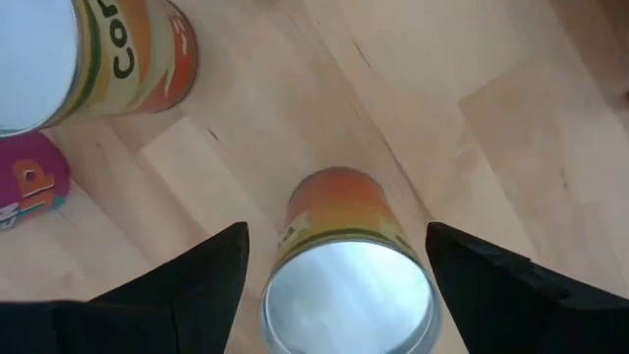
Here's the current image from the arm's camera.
> With depth held fixed, what translation aligns the gripper with the corn can at (87, 49)?
A) left 8.0 centimeters; down 5.9 centimeters
B) left 8.0 centimeters; up 5.9 centimeters
C) right 8.0 centimeters; down 5.9 centimeters
D) right 8.0 centimeters; up 5.9 centimeters
B) left 8.0 centimeters; up 5.9 centimeters
> Should the jaws be shifted right to match up with the pink can at (29, 182)?
A) Yes
B) No
B) No
> How far forward must the end effector still travel before its fingertips draw level with the pink can at (29, 182)?
A) 5.1 centimeters
B) 7.4 centimeters
B) 7.4 centimeters
